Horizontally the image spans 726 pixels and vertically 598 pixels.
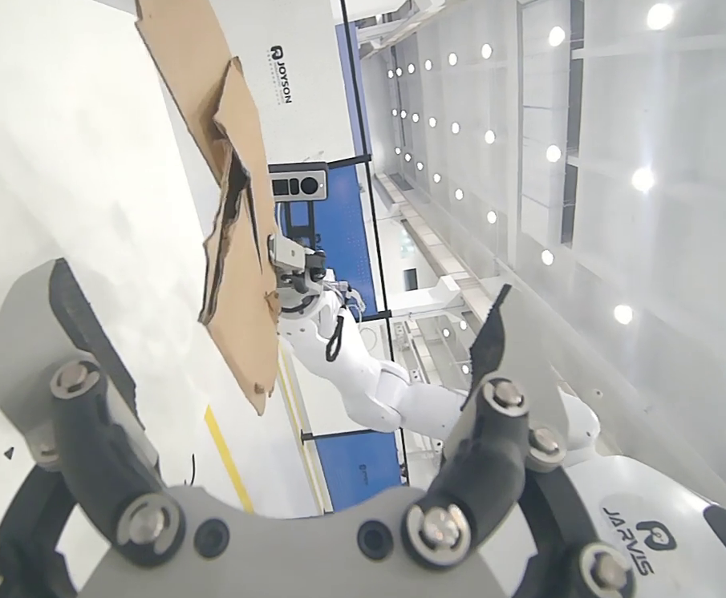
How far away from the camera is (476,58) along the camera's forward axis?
5.959 metres

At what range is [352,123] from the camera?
2.939m

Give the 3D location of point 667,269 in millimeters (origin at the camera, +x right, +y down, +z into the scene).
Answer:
(3056, -300, 4224)

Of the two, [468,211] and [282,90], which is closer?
[282,90]

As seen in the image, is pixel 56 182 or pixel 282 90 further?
pixel 282 90

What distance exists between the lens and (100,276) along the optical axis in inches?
14.01

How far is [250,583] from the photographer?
0.181 feet

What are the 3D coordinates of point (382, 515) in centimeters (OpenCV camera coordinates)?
(0.3, 3.5, 6.6)

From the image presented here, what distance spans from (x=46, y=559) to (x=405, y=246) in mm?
7575

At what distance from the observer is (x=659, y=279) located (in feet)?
14.179

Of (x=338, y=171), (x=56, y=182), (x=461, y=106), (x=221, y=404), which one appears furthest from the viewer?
(x=461, y=106)

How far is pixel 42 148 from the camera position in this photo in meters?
0.284

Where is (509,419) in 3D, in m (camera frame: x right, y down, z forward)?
(0.029, 0.024, 0.083)

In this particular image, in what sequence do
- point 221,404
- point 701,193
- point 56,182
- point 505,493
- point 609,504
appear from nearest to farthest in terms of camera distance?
1. point 505,493
2. point 56,182
3. point 609,504
4. point 221,404
5. point 701,193

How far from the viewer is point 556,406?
0.092 metres

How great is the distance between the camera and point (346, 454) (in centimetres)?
387.8

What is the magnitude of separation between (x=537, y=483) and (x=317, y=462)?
4.418 m

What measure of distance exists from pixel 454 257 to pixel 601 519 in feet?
23.661

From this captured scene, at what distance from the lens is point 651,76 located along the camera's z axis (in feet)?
12.629

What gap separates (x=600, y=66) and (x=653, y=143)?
1.050 m

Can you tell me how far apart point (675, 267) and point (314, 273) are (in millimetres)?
4928

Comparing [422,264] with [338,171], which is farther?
[422,264]

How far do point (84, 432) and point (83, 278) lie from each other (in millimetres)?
340
